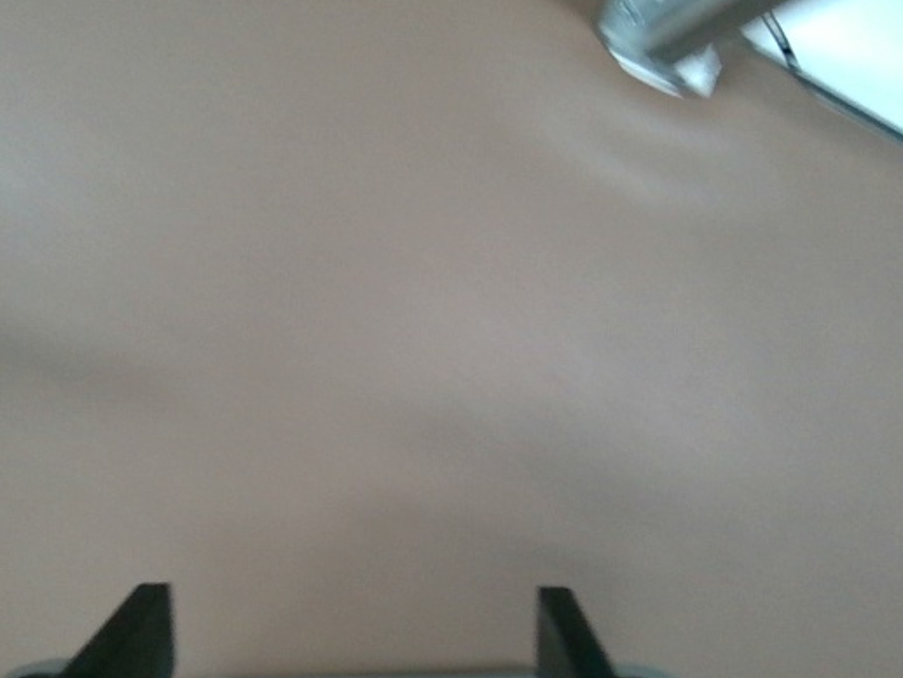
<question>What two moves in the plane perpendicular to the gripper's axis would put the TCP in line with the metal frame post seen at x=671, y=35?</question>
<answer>Shift 7 inches to the right and 10 inches up.</answer>
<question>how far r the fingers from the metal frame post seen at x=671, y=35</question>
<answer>Looks like 16 inches.</answer>
